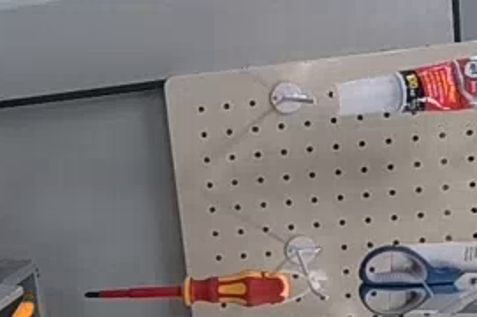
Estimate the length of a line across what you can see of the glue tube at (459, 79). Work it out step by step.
Actual span ≈ 4.2 cm
Opposite edges: (458, 59), (461, 108)
Span in pixels = √((461 - 458)² + (108 - 59)²) = 49 px
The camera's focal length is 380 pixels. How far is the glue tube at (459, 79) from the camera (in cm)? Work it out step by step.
Depth = focal length × actual span / span in pixels = 380 × 4.2 / 49 = 32.6 cm
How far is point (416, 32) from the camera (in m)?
0.432
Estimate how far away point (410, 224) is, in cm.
42.6
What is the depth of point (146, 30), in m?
0.455
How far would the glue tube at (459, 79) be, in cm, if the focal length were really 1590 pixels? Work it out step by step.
Depth = focal length × actual span / span in pixels = 1590 × 4.2 / 49 = 136.3 cm
